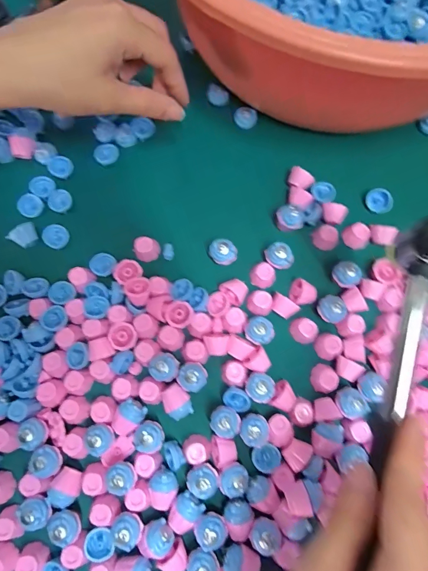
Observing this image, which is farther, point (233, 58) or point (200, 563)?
point (233, 58)

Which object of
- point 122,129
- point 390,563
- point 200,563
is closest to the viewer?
point 390,563

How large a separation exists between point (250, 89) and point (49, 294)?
0.233m

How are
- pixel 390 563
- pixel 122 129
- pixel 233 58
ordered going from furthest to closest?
pixel 122 129 > pixel 233 58 > pixel 390 563

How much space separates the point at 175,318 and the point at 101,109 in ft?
0.506

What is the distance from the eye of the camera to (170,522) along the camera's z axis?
241 millimetres

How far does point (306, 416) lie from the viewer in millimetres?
258

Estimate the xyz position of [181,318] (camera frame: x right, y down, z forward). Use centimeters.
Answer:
(-2.5, 2.6, 27.7)

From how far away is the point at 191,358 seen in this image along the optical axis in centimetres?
26.8

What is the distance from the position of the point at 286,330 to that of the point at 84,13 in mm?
248

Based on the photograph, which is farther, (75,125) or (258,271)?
(75,125)

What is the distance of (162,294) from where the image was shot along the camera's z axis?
280mm

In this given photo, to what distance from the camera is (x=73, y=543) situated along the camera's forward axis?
0.238 m

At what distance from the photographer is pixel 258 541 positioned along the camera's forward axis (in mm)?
234

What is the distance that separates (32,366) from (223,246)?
0.556 ft

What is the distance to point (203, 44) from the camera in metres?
0.282

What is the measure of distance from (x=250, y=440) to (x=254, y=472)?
27 millimetres

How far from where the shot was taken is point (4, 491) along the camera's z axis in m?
0.252

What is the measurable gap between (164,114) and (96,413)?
22.2 cm

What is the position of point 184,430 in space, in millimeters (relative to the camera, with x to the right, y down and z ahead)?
(-22, 109, 273)

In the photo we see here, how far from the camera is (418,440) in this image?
170 mm

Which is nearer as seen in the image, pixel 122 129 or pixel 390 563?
pixel 390 563

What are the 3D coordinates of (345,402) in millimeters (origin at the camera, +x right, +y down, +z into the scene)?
(93, 82, 256)
